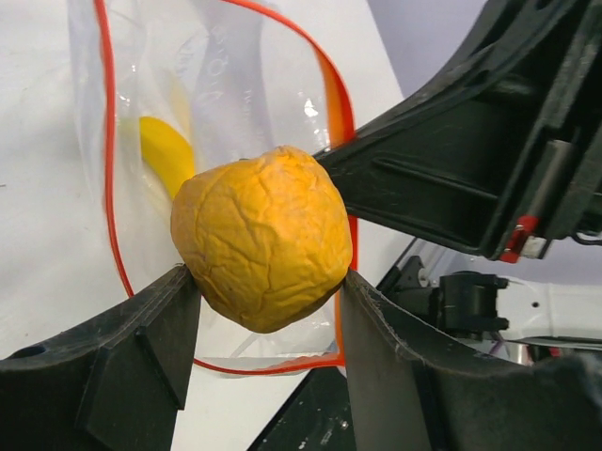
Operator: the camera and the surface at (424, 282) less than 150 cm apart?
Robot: Yep.
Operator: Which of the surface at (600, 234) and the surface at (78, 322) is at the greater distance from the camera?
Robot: The surface at (78, 322).
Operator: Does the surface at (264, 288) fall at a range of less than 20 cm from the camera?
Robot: Yep.
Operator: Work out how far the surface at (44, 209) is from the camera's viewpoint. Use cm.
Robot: 28.3 cm.
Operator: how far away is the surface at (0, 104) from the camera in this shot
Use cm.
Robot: 27.2 cm.
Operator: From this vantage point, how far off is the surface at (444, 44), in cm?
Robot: 66.3 cm.
